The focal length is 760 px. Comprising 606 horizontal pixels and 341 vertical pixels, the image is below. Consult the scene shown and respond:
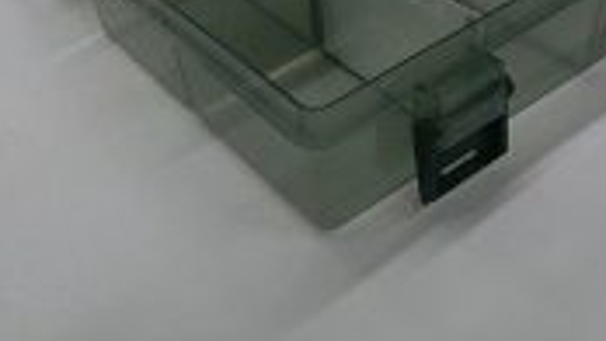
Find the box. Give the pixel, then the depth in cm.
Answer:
(360, 5), 21.2 cm

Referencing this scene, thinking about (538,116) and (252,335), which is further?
(538,116)

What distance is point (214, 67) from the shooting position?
0.596 feet

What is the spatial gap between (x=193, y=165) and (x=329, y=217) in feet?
0.16

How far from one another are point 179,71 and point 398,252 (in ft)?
0.27

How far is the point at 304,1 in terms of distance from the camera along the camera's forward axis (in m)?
0.23

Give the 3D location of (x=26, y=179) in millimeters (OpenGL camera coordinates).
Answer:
(-80, -3, -215)

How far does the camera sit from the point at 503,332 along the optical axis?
0.548 feet

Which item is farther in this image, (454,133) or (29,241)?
(29,241)

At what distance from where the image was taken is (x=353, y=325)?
17.2cm

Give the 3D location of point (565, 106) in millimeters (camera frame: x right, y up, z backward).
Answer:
(74, 18, -217)

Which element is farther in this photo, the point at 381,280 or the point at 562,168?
the point at 562,168

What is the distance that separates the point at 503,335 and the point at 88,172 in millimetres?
122

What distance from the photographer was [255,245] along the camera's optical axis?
191 mm

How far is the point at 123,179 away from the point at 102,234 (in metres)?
0.02

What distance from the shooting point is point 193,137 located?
22.2 cm

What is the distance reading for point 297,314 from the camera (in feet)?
0.57

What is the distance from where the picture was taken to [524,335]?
0.17 meters
